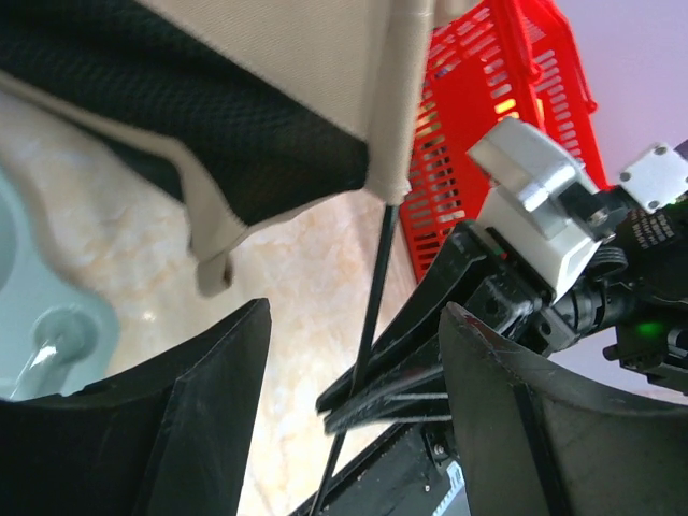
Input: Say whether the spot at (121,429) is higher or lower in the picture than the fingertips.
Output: The spot at (121,429) is lower in the picture.
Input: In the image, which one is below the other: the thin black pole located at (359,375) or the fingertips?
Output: The thin black pole located at (359,375) appears below the fingertips in the image.
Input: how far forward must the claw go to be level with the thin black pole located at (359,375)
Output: The gripper's remaining advance to be level with the thin black pole located at (359,375) is 0.5 inches.
